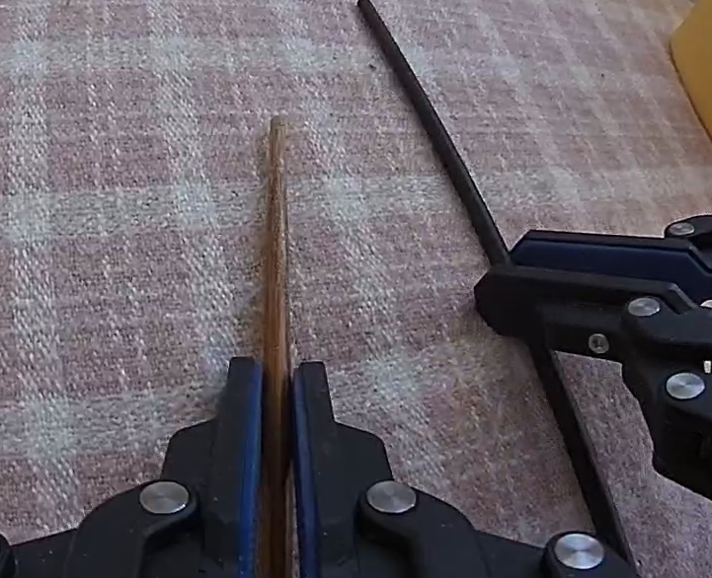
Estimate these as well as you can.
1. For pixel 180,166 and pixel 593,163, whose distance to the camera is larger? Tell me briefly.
Of pixel 180,166 and pixel 593,163, the more distant from the viewpoint is pixel 593,163.
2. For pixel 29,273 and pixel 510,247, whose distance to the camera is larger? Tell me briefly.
Of pixel 29,273 and pixel 510,247, the more distant from the viewpoint is pixel 510,247.
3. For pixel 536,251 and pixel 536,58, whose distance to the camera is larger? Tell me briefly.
Of pixel 536,251 and pixel 536,58, the more distant from the viewpoint is pixel 536,58.
